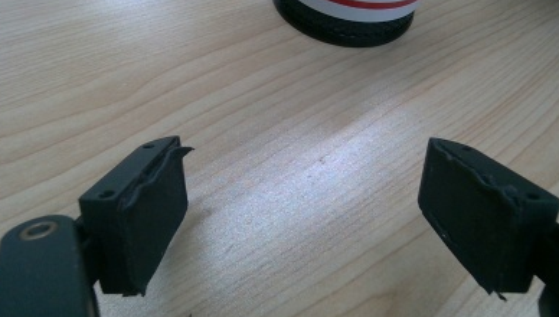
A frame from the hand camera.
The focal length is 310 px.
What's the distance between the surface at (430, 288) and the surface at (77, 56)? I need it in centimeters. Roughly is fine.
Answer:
18 centimeters
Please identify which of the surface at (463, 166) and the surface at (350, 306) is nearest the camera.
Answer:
the surface at (463, 166)
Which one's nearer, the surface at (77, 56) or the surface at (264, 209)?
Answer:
the surface at (264, 209)
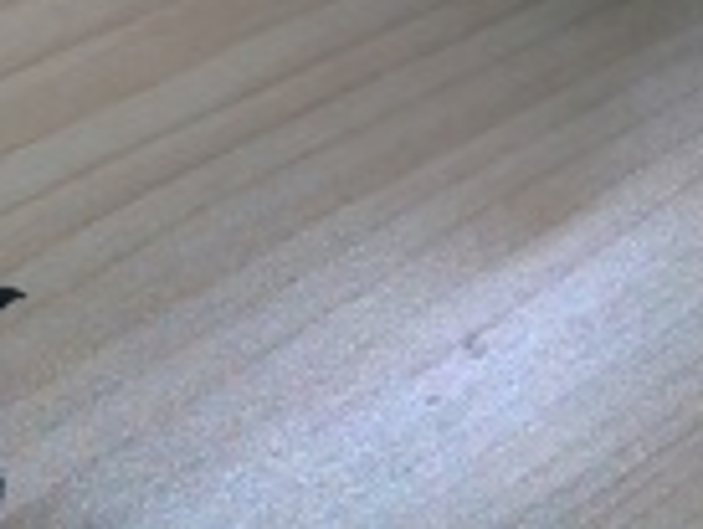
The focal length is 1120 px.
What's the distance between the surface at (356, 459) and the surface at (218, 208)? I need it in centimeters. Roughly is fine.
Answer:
4 centimeters
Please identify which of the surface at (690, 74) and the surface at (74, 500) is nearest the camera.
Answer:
the surface at (74, 500)
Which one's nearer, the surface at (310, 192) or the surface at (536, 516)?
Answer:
the surface at (536, 516)
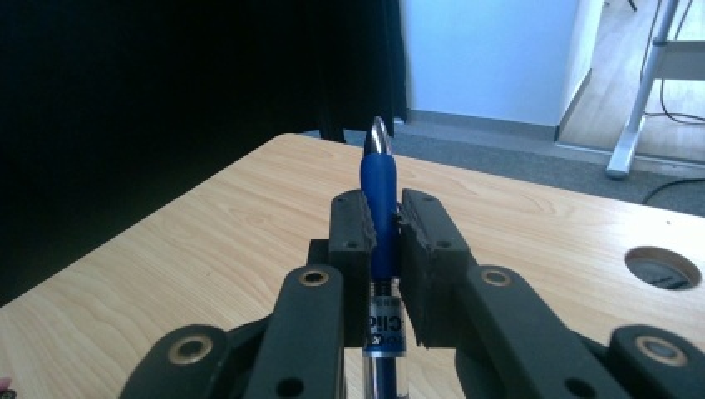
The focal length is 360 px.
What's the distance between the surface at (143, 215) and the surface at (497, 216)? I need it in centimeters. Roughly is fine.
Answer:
108 centimeters
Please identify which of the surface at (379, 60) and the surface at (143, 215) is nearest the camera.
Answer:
the surface at (143, 215)
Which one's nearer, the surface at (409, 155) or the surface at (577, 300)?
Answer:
the surface at (577, 300)
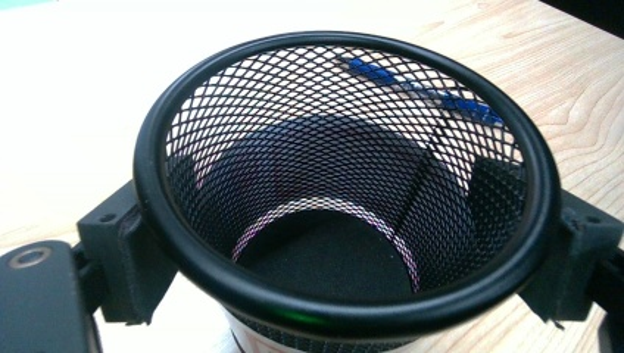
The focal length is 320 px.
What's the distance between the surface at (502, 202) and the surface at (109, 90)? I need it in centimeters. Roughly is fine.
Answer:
27 centimeters
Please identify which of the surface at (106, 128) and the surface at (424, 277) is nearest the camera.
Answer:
the surface at (424, 277)
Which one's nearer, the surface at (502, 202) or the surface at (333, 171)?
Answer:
the surface at (502, 202)
